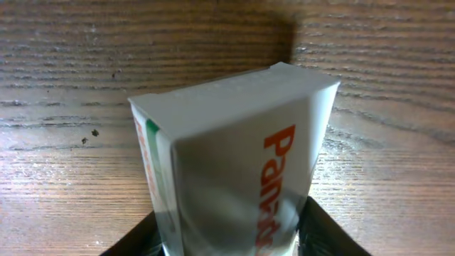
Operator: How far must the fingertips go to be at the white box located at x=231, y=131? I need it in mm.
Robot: 54
